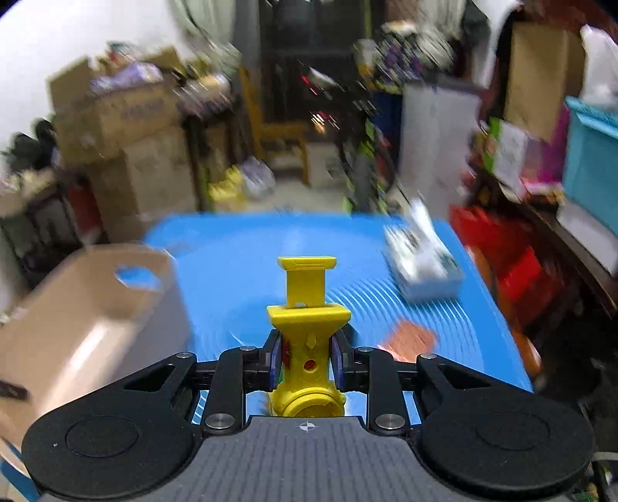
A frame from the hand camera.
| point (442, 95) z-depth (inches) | 42.4 |
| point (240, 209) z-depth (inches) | 63.9 |
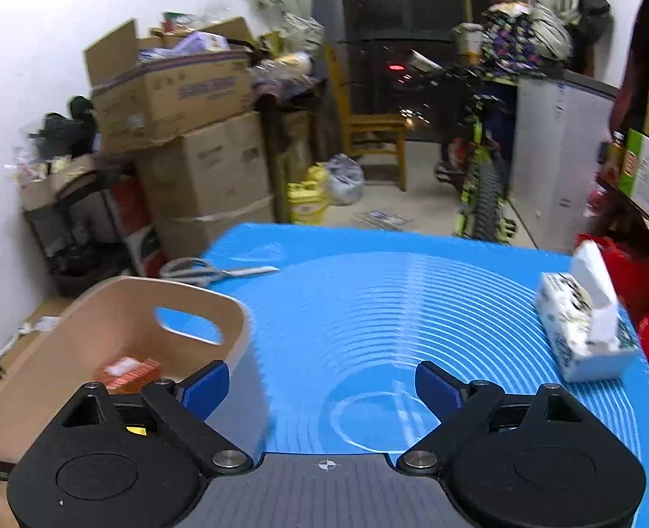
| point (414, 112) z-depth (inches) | 107.4 |
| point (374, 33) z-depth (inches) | 92.6 |
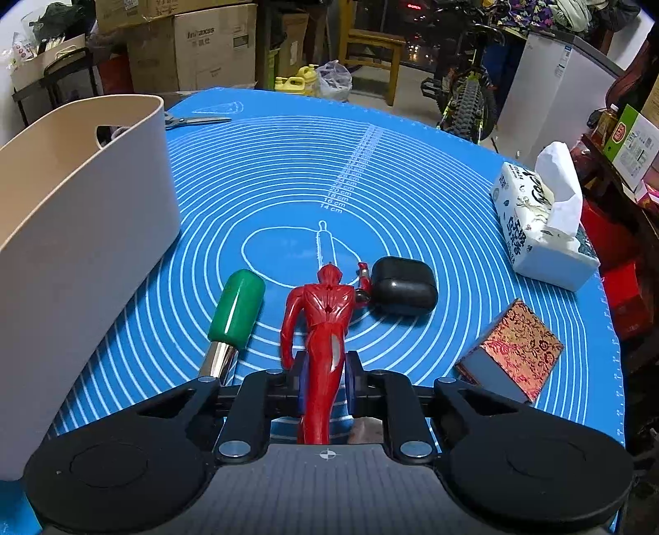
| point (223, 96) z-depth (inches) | 17.3 |
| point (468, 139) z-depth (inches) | 22.7 |
